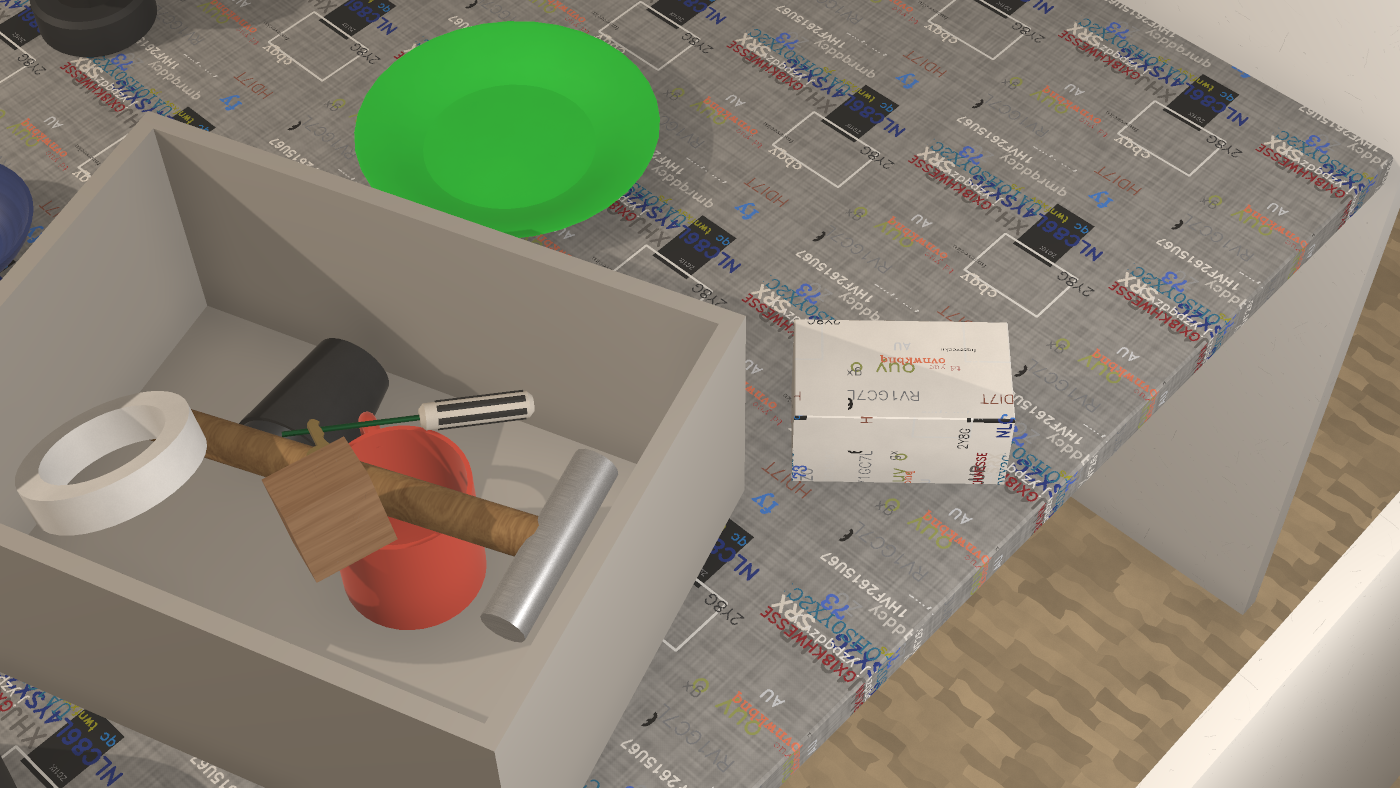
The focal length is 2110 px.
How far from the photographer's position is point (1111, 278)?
4.669 feet

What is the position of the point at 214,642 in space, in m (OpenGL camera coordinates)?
(-0.246, -0.126, -1.070)

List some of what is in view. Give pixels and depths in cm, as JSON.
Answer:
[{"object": "screwdriver", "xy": [454, 413], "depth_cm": 123.2}]

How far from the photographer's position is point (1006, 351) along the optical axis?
1299mm

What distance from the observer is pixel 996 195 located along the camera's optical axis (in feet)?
4.826

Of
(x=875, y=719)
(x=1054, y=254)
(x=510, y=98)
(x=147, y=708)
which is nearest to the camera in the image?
(x=147, y=708)

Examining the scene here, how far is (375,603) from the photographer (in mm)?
1240

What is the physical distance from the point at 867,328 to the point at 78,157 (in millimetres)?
594

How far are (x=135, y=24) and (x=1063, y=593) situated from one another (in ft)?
3.216

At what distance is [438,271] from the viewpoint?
1264mm

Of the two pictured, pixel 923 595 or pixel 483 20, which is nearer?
pixel 923 595

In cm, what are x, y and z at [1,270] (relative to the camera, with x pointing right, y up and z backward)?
(-46.7, 8.2, -141.0)

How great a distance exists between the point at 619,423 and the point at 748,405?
0.328 ft

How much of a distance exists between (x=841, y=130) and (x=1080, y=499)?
2.154 feet

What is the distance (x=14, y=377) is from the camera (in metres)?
1.233

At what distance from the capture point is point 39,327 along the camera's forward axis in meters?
1.240

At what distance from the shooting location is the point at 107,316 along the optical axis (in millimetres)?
1304

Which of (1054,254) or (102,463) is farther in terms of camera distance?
(1054,254)
